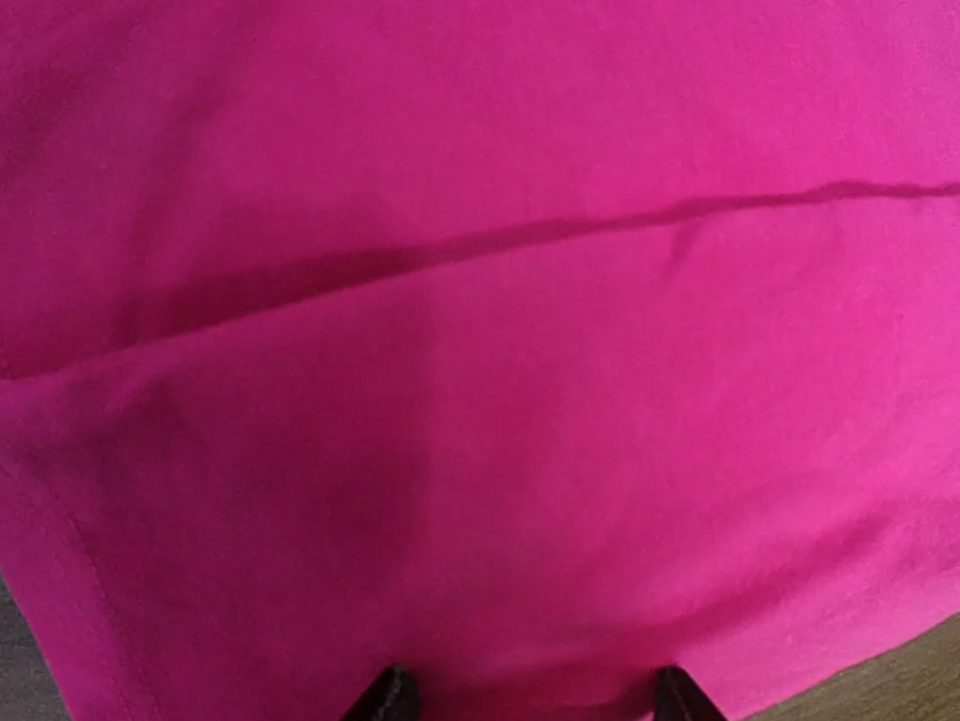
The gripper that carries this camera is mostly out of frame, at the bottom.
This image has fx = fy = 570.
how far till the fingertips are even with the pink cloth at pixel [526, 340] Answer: 0.6 in
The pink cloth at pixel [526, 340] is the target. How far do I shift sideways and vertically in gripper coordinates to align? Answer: left: 0.1 in, up: 2.4 in
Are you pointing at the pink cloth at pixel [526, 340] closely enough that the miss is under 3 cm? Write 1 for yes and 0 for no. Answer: 0
